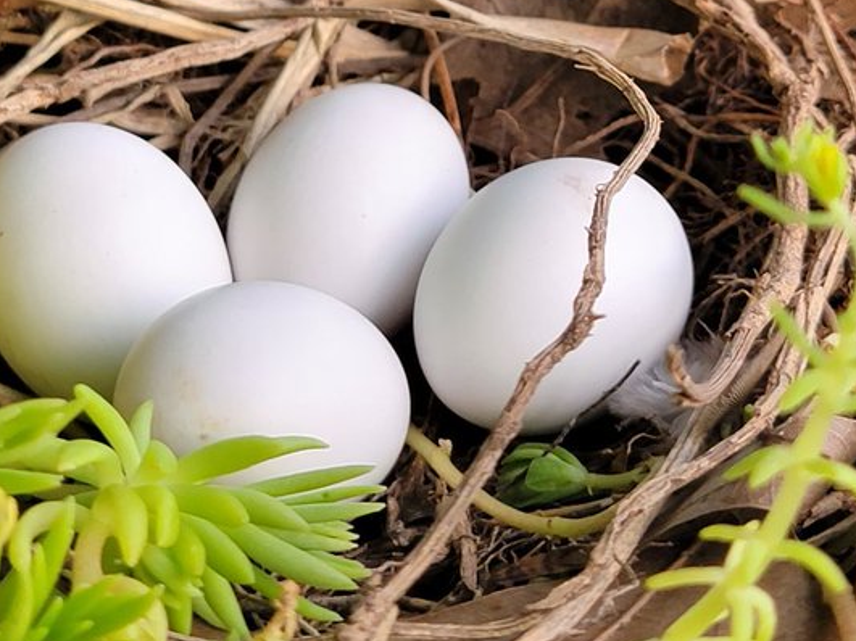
**How far into the scene is the white egg at pixel column 270, row 377, counting from the camera?**
Approx. 30.8 centimetres

**Width of the white egg at pixel column 270, row 377 please.**
Approx. 2.0 centimetres

**Let me know the length of the white egg at pixel column 270, row 377.**
Approx. 2.9 centimetres

